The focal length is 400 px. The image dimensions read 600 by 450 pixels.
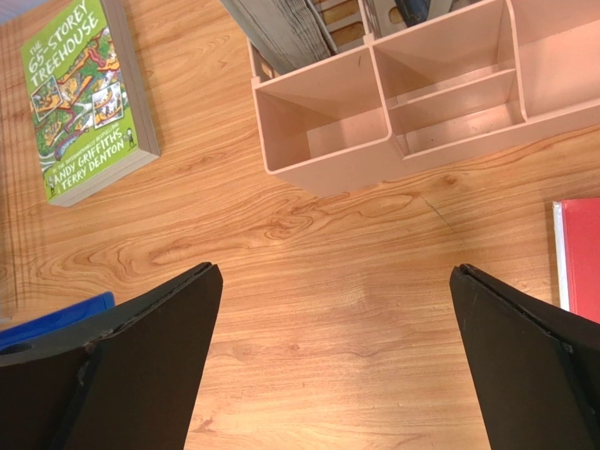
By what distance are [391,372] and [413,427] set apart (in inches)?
1.61

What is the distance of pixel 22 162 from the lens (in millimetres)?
499

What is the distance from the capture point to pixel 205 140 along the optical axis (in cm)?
39.4

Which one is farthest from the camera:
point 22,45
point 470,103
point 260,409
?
point 22,45

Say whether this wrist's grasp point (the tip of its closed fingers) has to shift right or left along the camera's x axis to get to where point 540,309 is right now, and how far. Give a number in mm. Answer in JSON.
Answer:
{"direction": "right", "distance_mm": 44}

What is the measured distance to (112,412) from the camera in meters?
0.085

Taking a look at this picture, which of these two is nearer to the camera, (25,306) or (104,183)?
(104,183)

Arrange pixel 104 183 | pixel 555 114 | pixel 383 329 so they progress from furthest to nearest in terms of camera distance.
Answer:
pixel 104 183, pixel 383 329, pixel 555 114

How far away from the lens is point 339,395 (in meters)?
0.313

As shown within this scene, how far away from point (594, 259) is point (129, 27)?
0.489 m

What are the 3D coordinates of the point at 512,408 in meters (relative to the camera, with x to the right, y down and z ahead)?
(0.052, 0.045, 0.094)

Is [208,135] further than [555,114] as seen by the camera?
Yes

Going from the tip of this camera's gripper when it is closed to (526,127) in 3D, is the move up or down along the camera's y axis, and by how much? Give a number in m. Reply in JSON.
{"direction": "up", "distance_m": 0.080}

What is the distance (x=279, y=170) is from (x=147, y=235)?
0.209 metres

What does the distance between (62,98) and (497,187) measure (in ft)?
1.445

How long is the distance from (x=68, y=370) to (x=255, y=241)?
11.33 inches

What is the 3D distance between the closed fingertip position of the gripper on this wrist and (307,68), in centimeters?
15.9

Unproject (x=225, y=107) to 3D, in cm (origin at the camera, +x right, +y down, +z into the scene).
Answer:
(-7.0, -11.1, 38.9)

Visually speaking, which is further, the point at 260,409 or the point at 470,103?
the point at 260,409

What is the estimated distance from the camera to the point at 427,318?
29.3 cm

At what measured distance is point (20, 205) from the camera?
0.490 meters

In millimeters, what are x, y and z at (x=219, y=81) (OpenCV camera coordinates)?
(-77, -139, 396)

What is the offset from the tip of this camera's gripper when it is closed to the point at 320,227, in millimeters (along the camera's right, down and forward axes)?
(6, -14, 187)

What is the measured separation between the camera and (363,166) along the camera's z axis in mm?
271

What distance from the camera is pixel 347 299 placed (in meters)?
0.320

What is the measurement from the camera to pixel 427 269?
297mm

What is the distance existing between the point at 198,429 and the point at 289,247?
0.590 ft
